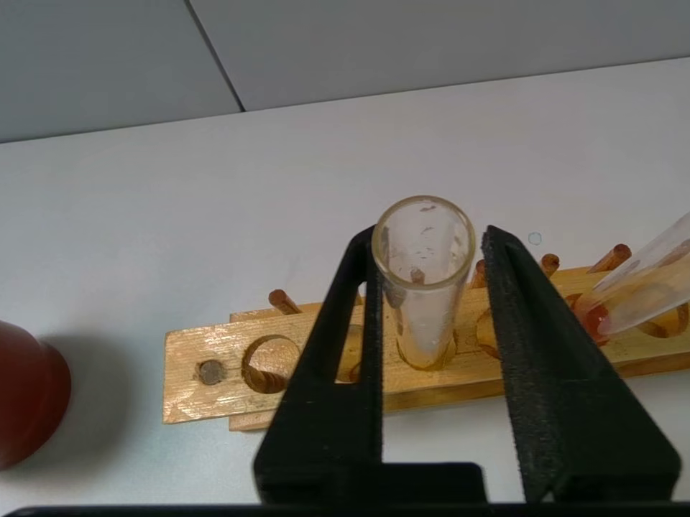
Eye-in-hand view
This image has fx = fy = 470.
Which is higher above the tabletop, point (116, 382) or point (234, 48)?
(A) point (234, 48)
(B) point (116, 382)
A
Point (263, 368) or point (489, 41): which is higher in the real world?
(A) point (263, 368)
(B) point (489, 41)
A
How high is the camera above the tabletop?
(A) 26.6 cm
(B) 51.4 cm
A
